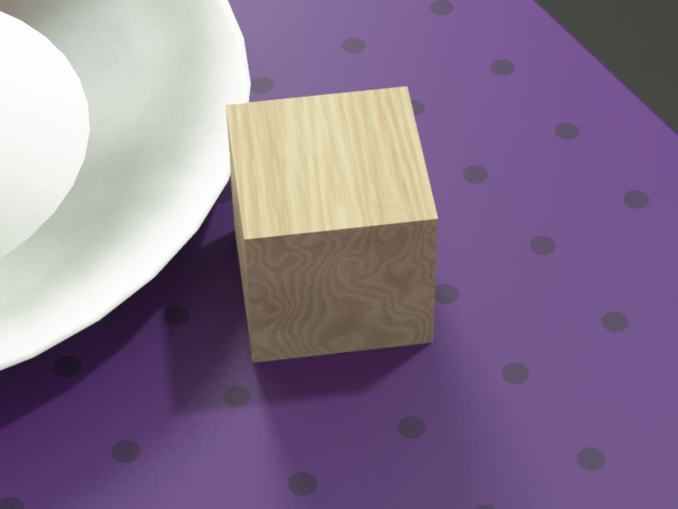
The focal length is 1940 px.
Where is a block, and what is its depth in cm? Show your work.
Pixel: (332, 223)
Edges: (322, 95), (350, 351)
Size in pixels = sqrt((350 - 322)**2 + (351 - 95)**2) = 258 px
Actual size ~ 7.5 cm
Depth = focal length * actual size / size in pixels = 1940 * 7.5 / 258 = 56.4 cm
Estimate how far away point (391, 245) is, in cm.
53.7
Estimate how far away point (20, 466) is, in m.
0.543
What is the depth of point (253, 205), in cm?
53.5
